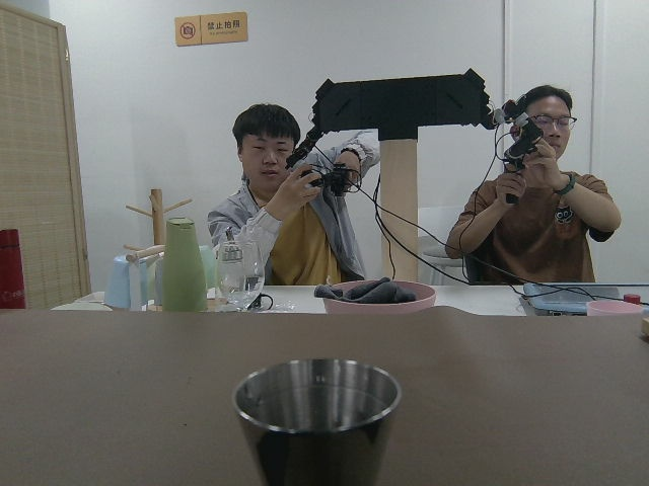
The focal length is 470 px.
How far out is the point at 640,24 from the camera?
226.7cm

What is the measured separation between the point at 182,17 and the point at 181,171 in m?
0.835

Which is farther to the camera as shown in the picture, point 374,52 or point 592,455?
point 374,52

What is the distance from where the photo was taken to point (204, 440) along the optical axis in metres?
0.326

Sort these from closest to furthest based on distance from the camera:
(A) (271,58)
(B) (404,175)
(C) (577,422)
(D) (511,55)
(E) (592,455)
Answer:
(E) (592,455)
(C) (577,422)
(B) (404,175)
(D) (511,55)
(A) (271,58)

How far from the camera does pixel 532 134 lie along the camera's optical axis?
46.22 inches

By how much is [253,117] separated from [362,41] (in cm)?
143.6

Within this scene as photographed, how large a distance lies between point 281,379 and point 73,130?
194.2cm

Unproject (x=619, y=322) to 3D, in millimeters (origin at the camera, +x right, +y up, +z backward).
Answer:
(354, -93, -566)

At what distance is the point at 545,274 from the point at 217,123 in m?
1.855

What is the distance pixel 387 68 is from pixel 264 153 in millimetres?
1432

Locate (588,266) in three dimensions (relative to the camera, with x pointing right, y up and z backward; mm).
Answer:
(851, -68, -1521)

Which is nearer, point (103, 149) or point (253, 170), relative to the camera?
point (253, 170)

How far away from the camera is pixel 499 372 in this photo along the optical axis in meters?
0.432

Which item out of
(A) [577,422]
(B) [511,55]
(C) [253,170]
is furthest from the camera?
(B) [511,55]

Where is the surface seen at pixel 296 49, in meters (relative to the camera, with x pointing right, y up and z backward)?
(-0.151, 1.051, -2.518)

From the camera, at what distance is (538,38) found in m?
2.351

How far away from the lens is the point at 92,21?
2.619m

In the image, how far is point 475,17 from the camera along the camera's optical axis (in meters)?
2.382

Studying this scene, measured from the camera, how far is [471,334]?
1.772ft

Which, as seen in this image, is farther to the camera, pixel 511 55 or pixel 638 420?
pixel 511 55

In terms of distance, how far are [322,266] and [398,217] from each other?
12.63 inches

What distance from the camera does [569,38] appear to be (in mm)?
2332
